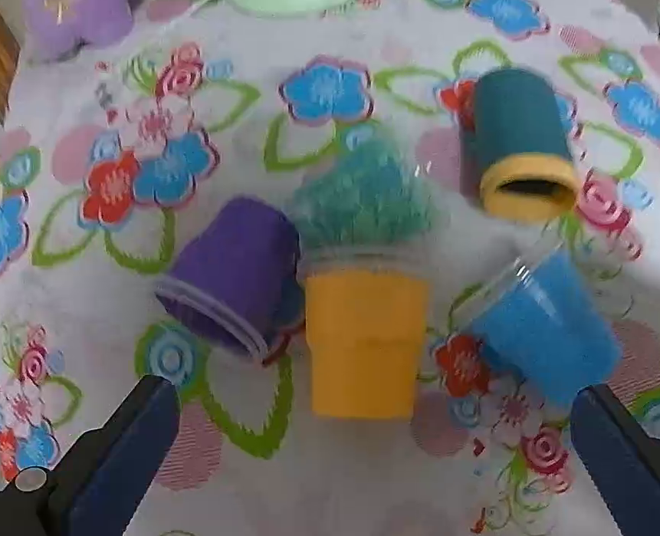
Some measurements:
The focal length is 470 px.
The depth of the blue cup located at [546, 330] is 21.6 cm.
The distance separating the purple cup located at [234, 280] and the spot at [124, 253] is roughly 13.1 cm.
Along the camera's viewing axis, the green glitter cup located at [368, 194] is 25.3 cm out.
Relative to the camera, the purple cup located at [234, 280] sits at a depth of 23.6 cm.
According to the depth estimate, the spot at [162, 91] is 38.6 cm from the camera.
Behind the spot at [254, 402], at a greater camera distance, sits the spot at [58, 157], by 9.5 cm.
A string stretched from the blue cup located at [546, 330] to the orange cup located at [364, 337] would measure 9.1 cm.
